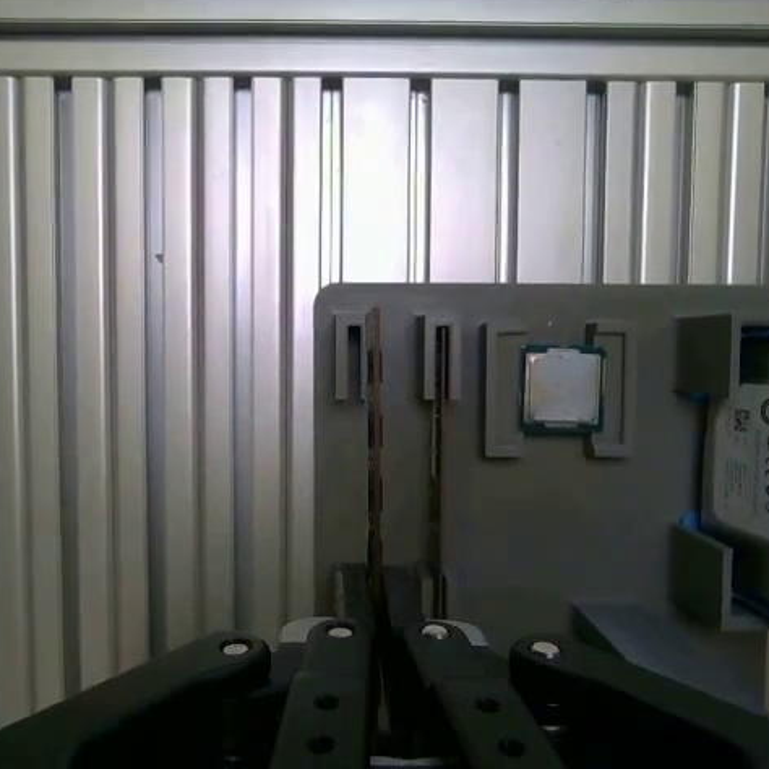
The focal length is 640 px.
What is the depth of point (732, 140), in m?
0.28
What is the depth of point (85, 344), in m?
0.29
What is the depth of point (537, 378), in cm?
26.9
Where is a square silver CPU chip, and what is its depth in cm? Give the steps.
Location: (562, 391)
Edge pixels: (561, 433), (563, 347)
Span in pixels = √((563 - 561)² + (433 - 347)²) = 86 px
Actual span ≈ 3.6 cm
Distance = focal length · actual span / span in pixels = 640 · 3.6 / 86 = 26.8 cm
